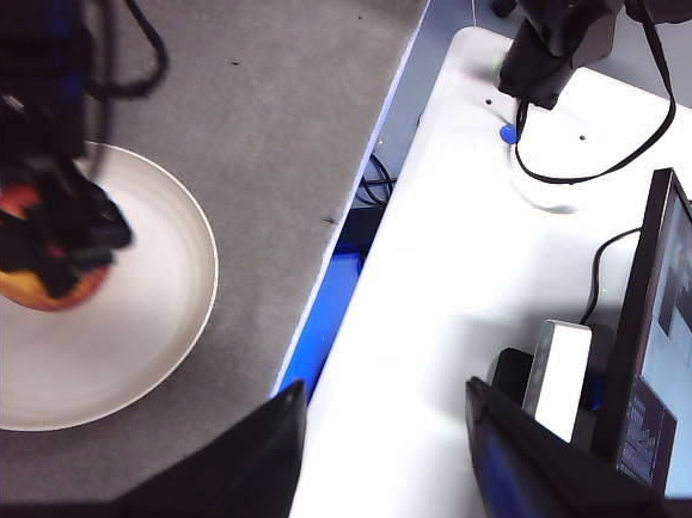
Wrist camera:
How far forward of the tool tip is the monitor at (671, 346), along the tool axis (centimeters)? 18.7
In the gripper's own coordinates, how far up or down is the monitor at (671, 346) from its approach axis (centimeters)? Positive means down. 8.0
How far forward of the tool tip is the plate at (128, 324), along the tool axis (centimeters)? 22.4
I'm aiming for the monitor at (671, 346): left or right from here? right
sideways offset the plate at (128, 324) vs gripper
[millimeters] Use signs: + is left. 175
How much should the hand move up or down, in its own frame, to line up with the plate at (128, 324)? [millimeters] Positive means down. 82
